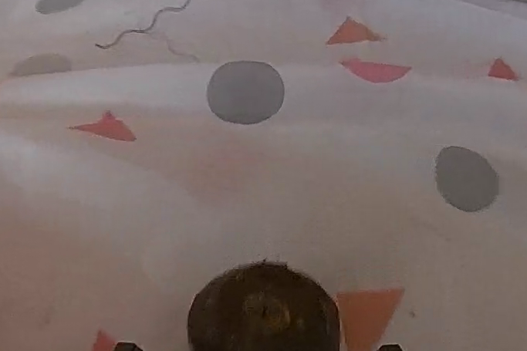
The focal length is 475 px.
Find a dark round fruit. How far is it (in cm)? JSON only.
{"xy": [265, 334], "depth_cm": 12.4}
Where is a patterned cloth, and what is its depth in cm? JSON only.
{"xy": [415, 122], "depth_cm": 19.2}
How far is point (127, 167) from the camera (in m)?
0.165
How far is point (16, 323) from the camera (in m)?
0.133
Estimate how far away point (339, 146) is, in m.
0.187
